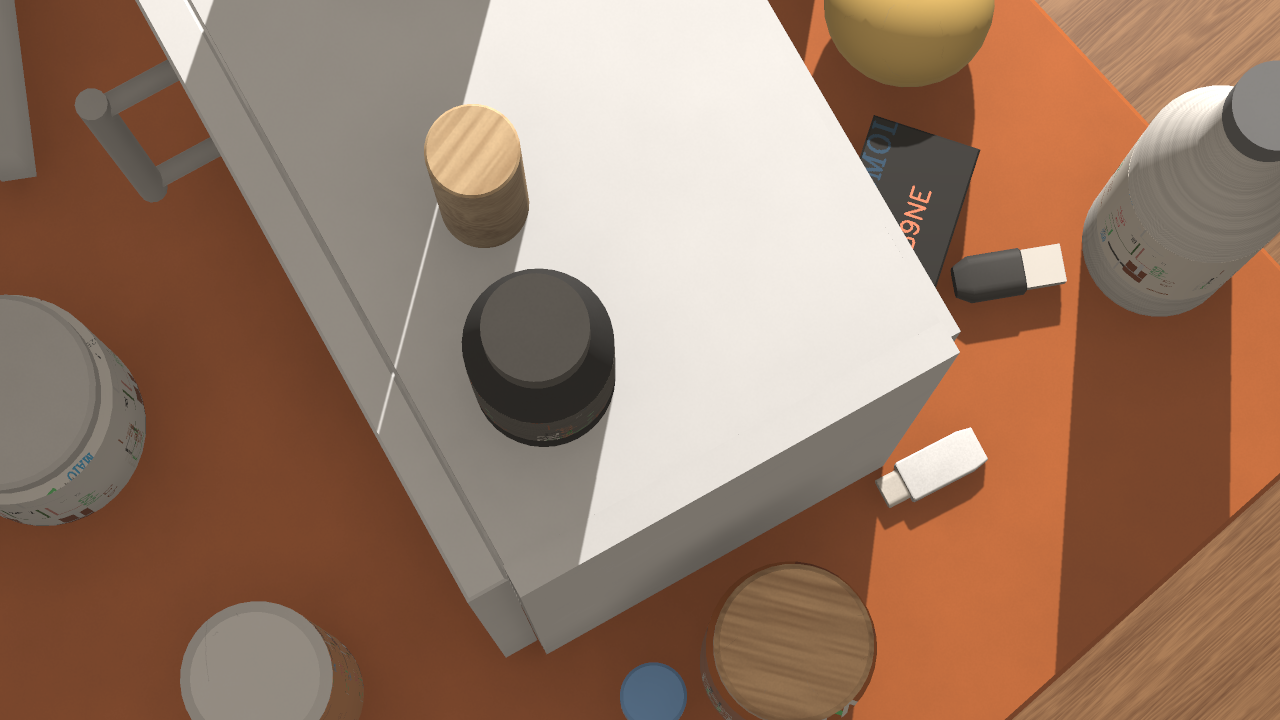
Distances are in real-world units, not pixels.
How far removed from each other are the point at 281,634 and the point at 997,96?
1.229ft

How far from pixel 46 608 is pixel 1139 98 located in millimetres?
942

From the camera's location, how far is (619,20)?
3.079 ft

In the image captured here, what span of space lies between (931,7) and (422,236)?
313mm

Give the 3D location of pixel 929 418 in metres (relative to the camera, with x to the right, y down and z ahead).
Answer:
(0.114, 0.023, 1.208)

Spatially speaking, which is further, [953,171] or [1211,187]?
[953,171]

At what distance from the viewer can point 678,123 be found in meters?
0.93

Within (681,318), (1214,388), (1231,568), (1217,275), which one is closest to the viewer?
(681,318)

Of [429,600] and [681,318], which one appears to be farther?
[429,600]

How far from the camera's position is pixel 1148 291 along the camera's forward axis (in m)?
1.17

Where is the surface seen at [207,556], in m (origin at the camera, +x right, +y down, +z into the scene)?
(-0.170, 0.077, 1.198)

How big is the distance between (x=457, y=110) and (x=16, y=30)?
421mm

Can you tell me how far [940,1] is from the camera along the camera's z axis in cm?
116.7

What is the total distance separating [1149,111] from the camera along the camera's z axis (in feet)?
6.29

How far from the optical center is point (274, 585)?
1197 millimetres

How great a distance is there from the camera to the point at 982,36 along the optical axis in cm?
118.8

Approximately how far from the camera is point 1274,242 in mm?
1904

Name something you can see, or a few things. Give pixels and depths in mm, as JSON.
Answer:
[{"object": "bottle", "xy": [1190, 198], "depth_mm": 1059}, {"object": "jar", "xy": [788, 646], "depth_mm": 1073}]
